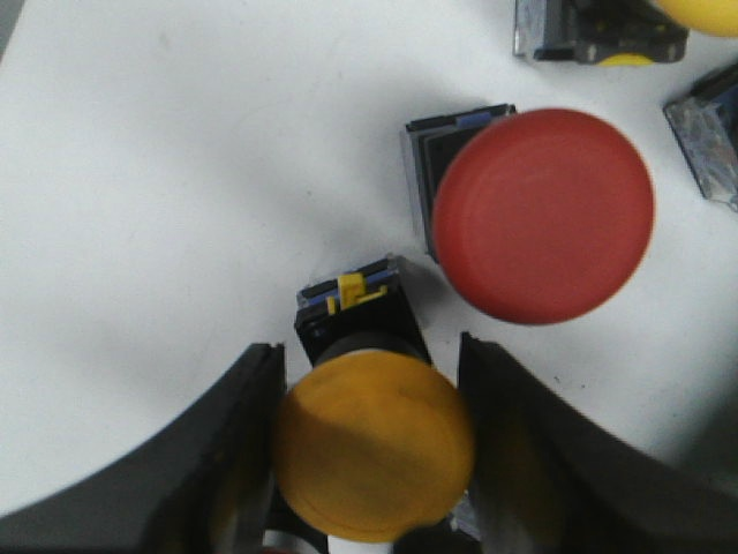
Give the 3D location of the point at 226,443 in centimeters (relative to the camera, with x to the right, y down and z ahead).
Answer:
(-2.1, 2.7, 8.1)

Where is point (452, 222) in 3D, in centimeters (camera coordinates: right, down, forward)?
(1.4, -0.5, 9.5)

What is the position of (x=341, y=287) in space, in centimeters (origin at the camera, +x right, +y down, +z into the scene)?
(-0.7, 1.0, 14.8)

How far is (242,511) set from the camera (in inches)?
3.61

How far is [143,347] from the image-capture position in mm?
175

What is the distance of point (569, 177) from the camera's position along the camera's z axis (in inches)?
3.70

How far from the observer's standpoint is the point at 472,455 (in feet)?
0.350

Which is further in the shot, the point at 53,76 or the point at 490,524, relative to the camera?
the point at 53,76

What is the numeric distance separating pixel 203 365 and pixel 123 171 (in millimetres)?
63

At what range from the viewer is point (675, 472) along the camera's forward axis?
7.3cm

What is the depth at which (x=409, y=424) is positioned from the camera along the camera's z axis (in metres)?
0.101

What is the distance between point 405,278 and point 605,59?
0.082 metres

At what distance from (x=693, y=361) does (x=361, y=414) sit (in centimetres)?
14.1

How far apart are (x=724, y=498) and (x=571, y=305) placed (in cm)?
3.9

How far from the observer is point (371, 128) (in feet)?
0.537

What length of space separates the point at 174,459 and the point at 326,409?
0.104 ft

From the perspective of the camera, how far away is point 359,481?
0.333 feet

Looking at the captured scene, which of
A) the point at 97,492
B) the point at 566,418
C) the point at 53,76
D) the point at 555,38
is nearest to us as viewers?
the point at 97,492

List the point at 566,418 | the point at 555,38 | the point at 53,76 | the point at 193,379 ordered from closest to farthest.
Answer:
1. the point at 566,418
2. the point at 555,38
3. the point at 53,76
4. the point at 193,379

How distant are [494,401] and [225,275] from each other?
97 millimetres

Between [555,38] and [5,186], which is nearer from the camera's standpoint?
[555,38]

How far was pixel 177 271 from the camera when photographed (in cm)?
17.0
